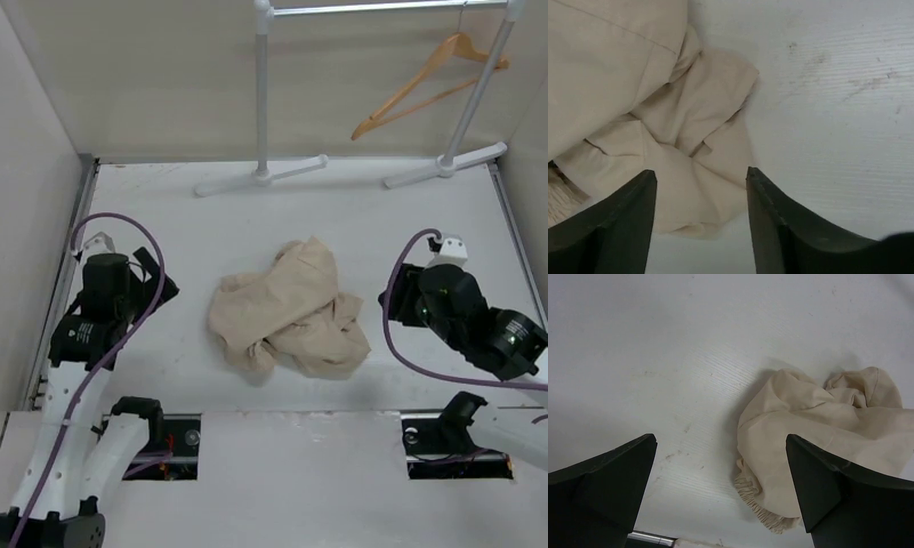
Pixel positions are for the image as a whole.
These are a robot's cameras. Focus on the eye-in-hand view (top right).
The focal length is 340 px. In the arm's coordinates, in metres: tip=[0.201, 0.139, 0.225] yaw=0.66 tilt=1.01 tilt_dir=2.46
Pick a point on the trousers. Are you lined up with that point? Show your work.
Trousers: pixel (600, 71)
Spot straight below the gripper: (775, 169)
Error right in the image: about -0.126 m
Error up in the image: about 0.084 m
Image right, in the arm's axes = (cos(yaw), sin(yaw)) = (cos(0.66), sin(0.66)) = (0.790, 0.613)
Image up, in the arm's axes = (-sin(yaw), cos(yaw)) = (-0.613, 0.790)
Move = error right * image right + error up * image up = -0.126 * (0.790, 0.613) + 0.084 * (-0.613, 0.790) = (-0.151, -0.011) m
Target = tip + move = (0.201, 0.139) + (-0.151, -0.011) = (0.050, 0.128) m
Distance to move = sqrt((-0.151)^2 + (-0.011)^2) = 0.151 m
Lined up (within 0.02 m)? 0.151 >= 0.02, so no
